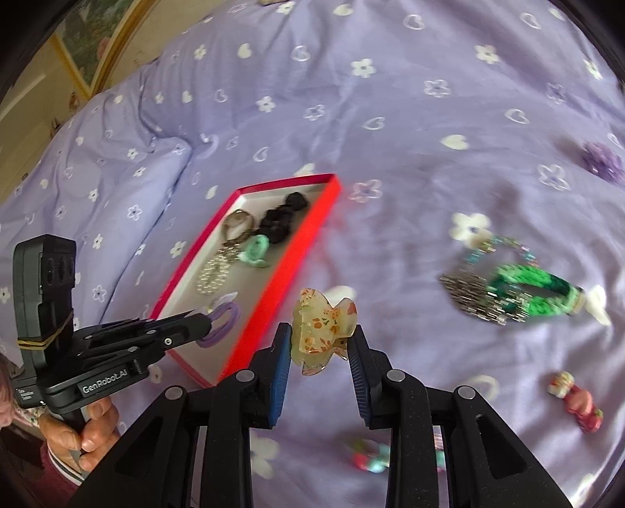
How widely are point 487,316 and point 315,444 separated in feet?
0.49

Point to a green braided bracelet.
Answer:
[527,289]

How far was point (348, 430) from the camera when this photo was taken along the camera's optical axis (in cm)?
13.4

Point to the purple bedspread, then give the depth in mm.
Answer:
[391,117], 325 mm

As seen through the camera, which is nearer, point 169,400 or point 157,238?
point 169,400

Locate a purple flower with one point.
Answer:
[602,160]

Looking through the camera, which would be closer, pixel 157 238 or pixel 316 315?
pixel 316 315

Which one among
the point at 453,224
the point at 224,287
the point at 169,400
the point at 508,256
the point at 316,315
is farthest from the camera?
the point at 224,287

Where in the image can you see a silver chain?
(469, 297)

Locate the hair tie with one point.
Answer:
(223, 322)

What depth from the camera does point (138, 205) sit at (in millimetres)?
529

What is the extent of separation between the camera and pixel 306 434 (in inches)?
5.58

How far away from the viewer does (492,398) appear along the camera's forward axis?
104 millimetres

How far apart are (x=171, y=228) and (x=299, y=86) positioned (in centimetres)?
43.9

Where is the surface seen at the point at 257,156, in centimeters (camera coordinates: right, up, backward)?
(-12.8, 24.0, -46.5)

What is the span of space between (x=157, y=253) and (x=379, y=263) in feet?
1.65

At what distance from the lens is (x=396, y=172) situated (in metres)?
0.27

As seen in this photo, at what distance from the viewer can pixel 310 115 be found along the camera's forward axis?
0.42 metres

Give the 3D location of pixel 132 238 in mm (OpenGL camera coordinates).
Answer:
(-513, 85, -525)

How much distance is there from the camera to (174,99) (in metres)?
0.48

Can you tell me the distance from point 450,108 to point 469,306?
1.066 feet

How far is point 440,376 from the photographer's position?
13.3cm

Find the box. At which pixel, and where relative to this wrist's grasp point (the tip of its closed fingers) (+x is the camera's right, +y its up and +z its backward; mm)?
(297,258), offset (-22, 47, -122)
